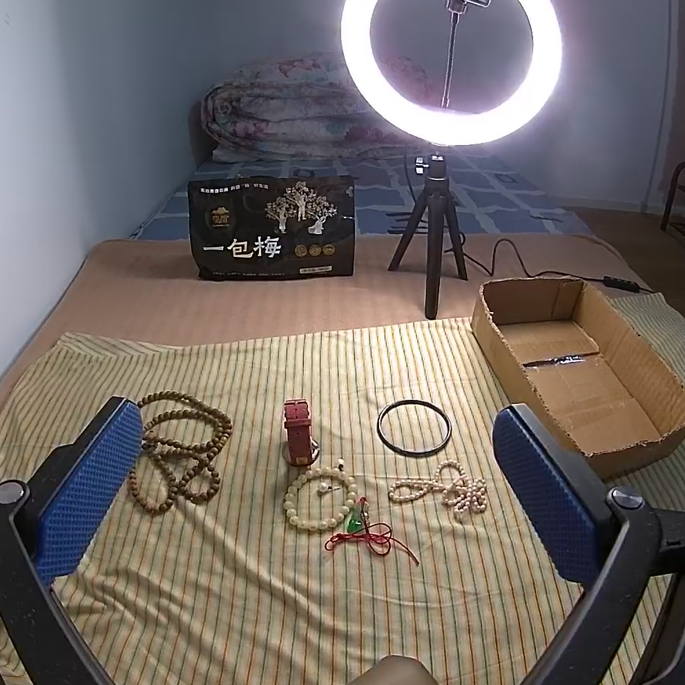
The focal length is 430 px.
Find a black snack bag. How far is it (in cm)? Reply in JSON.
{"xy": [278, 228], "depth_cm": 58.9}
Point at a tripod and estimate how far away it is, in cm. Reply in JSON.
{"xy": [436, 201], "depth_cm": 51.5}
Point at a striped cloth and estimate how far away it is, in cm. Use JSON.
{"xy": [221, 615], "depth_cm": 22.4}
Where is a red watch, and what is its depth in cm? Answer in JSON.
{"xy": [302, 450], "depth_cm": 31.6}
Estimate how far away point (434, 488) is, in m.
0.313
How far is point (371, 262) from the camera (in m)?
0.660
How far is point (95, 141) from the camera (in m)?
0.673
